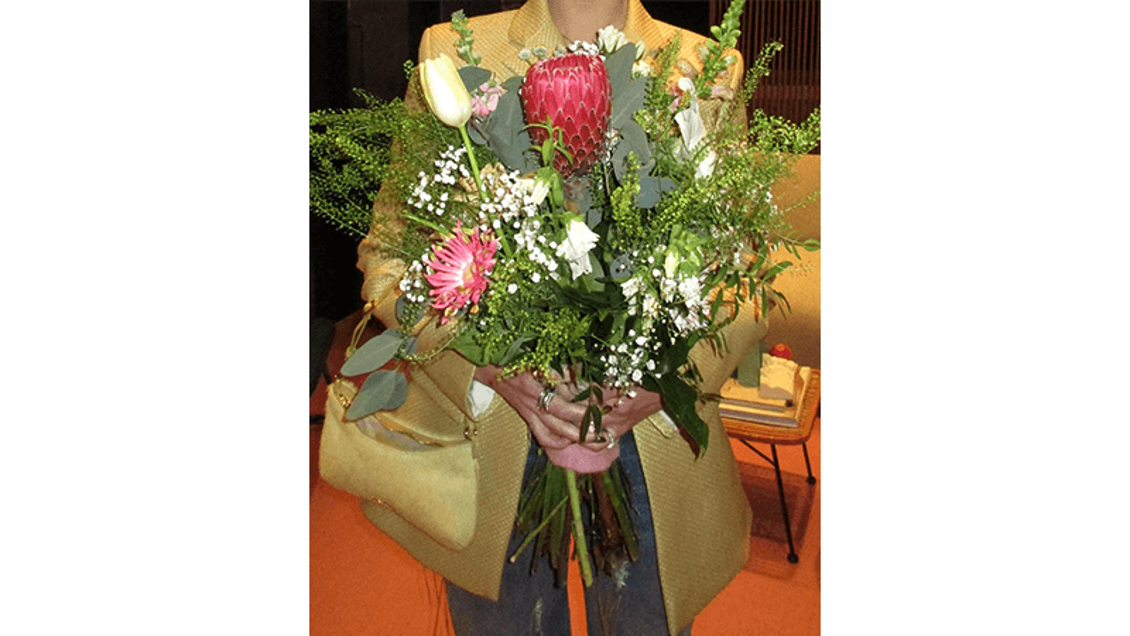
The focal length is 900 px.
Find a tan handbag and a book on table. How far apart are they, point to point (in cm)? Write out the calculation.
Tan handbag: pixel (404, 462), depth ≈ 106.6 cm
Book on table: pixel (766, 400), depth ≈ 228.1 cm
Offset in the image plane ≈ 69.9 cm
Depth offset = 228.1 − 106.6 = 121.5 cm
Total distance = √(offset in the image plane² + depth offset²) = √(69.9² + 121.5²) = 140.2 cm
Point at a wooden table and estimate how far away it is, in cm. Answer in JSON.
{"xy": [783, 438], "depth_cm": 218.6}
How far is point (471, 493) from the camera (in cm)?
107.5
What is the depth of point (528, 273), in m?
0.869
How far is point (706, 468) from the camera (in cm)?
111.7
